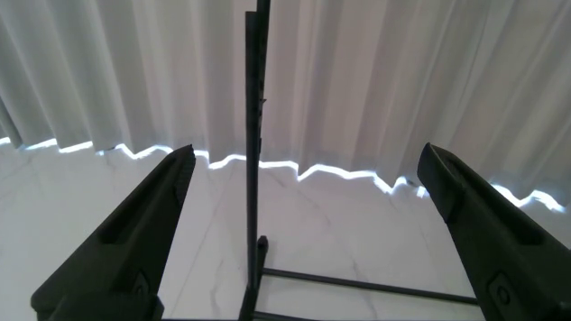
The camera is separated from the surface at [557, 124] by 1.192 metres.
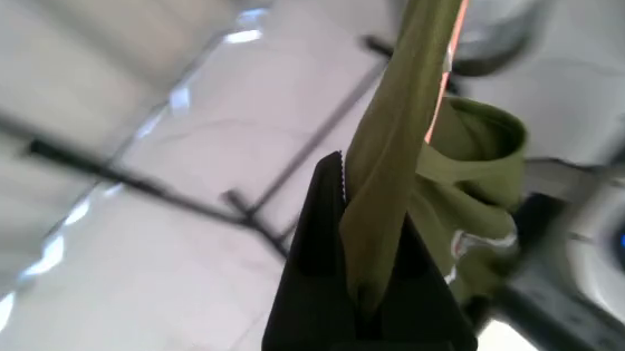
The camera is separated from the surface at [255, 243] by 1.179 metres.
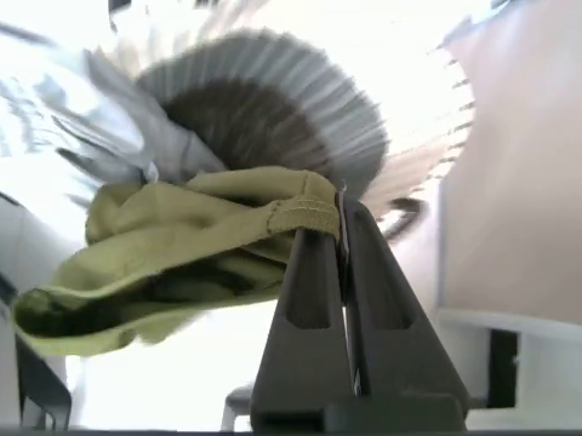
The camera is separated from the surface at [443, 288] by 1.058 metres.
